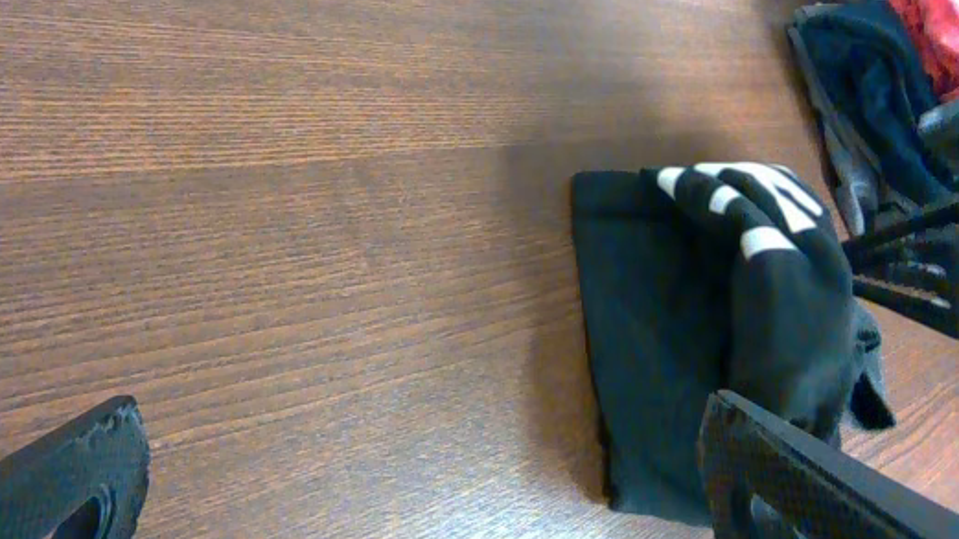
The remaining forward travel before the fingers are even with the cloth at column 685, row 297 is 8.9 in.
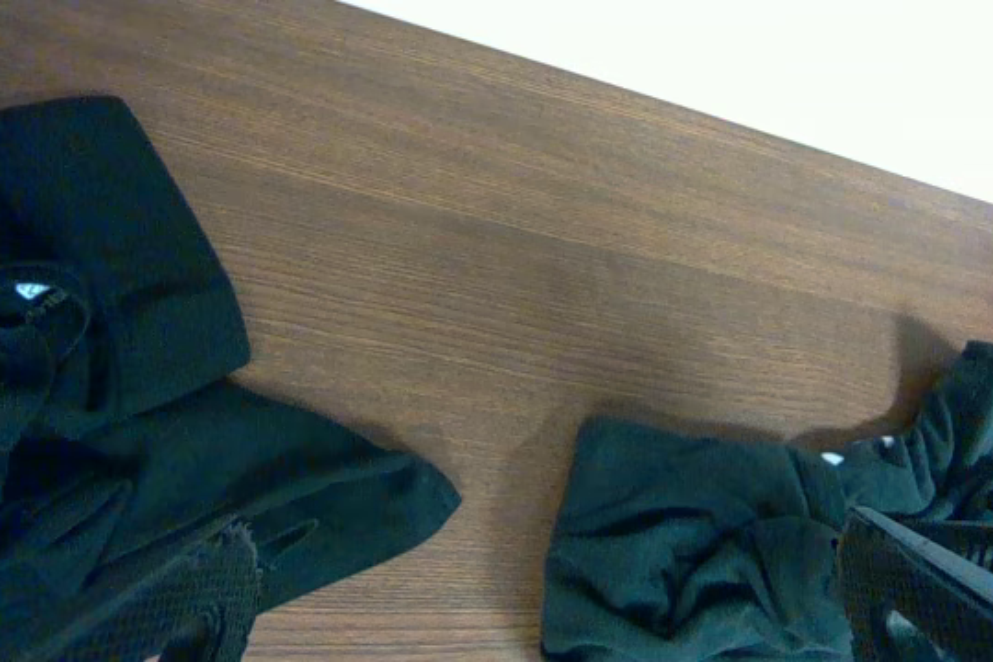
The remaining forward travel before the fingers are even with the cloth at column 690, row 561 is 7.0 in.
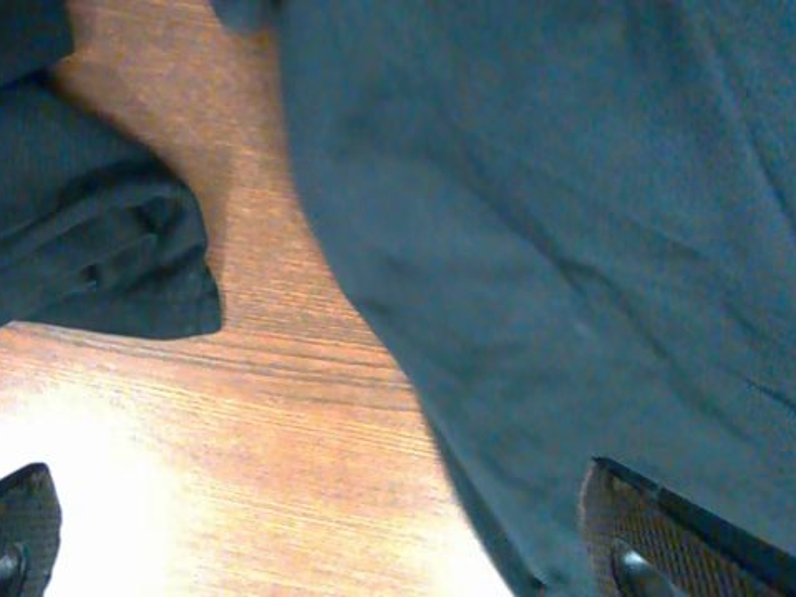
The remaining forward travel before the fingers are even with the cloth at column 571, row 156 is 7.0 in.
